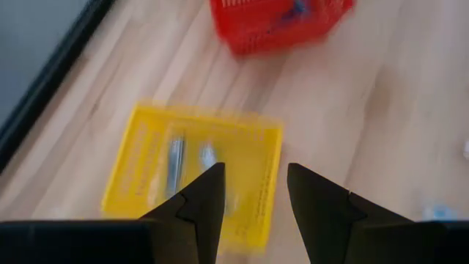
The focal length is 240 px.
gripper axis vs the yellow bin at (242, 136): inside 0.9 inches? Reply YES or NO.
NO

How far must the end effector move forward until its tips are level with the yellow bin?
approximately 5.6 inches

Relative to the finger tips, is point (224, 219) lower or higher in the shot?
lower

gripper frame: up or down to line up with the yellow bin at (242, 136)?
down

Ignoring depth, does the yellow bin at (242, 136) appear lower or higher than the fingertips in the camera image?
higher

